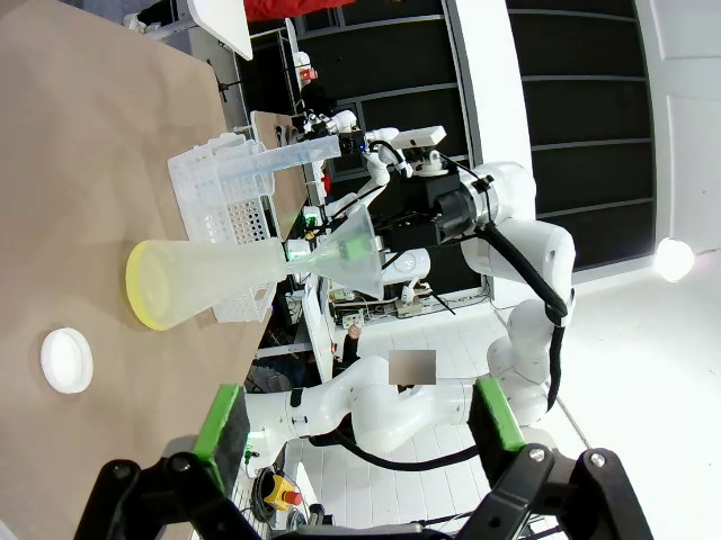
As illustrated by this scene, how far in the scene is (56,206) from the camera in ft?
0.929

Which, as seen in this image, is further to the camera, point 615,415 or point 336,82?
point 336,82

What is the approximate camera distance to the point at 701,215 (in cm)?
391.5

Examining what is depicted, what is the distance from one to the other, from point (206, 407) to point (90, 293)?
25.8 centimetres

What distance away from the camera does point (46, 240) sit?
265 millimetres

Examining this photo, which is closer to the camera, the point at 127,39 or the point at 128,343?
the point at 128,343

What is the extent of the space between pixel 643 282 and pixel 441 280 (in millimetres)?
2909

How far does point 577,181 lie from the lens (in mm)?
4591

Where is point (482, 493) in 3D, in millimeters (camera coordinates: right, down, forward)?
(902, 1575, 2586)

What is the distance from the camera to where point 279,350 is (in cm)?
213.4

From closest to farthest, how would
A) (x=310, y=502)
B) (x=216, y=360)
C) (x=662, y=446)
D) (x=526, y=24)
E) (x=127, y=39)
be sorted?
1. (x=127, y=39)
2. (x=216, y=360)
3. (x=310, y=502)
4. (x=662, y=446)
5. (x=526, y=24)

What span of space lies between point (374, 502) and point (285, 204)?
7.243ft

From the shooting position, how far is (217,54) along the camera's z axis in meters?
3.514

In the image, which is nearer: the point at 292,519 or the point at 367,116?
the point at 292,519

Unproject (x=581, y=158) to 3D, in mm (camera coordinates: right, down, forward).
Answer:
(2815, -1507, 4462)

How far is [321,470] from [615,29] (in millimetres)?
5986

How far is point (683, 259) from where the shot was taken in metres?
2.408

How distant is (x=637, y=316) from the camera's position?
4.033 m

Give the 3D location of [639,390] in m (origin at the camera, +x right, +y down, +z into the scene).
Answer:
(2.603, 1.056, 3.047)

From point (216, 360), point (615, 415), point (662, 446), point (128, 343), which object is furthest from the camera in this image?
point (615, 415)

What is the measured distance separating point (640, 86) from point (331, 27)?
405.4 cm

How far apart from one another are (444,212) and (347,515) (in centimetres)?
282.3

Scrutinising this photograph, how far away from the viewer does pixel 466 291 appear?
522.5cm
